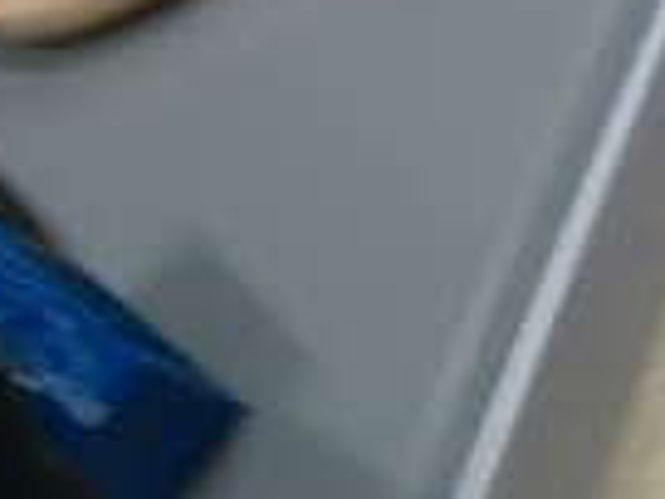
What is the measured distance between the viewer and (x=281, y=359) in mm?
247

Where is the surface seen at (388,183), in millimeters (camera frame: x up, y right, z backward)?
(11, 9, -250)

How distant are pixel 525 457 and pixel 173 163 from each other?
0.316ft

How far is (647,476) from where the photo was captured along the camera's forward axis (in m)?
0.302

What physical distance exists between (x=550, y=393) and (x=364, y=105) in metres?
0.065

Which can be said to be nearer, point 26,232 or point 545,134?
point 545,134

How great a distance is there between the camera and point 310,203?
0.258 metres

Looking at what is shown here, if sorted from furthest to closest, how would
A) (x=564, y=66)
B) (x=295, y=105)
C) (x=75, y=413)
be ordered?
(x=295, y=105) → (x=564, y=66) → (x=75, y=413)

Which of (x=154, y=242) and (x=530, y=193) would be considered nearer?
(x=530, y=193)

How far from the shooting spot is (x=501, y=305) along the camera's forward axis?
228 millimetres

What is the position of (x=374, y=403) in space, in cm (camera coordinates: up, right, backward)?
(-2.4, 0.6, -23.2)

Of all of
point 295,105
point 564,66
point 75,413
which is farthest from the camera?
point 295,105

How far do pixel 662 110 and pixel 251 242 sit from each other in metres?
0.074

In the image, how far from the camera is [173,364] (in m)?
0.230

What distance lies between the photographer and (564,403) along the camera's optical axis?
22.6 centimetres

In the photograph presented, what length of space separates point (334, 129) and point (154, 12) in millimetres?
61

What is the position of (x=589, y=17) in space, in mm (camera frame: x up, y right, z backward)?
(37, 41, -241)

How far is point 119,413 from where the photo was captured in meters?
0.216

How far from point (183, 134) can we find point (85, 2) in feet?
0.112

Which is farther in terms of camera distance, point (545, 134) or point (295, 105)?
point (295, 105)

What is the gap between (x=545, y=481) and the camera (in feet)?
0.735

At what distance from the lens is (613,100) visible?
234mm

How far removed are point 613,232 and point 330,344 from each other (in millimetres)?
49
